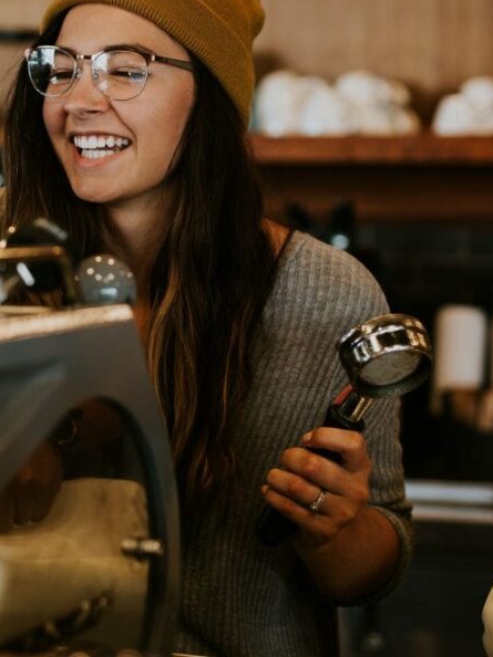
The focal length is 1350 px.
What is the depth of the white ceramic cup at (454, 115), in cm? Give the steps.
Edges: (431, 122), (478, 122)
Actual span ≈ 9.2 cm
Span in pixels = 478 - 431 = 47 px
Depth = focal length × actual span / span in pixels = 1350 × 9.2 / 47 = 264.3 cm
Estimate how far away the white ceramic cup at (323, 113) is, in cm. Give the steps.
Edges: (299, 114), (353, 114)
Actual span ≈ 11.0 cm
Span in pixels = 353 - 299 = 54 px
Depth = focal length × actual span / span in pixels = 1350 × 11.0 / 54 = 275.0 cm
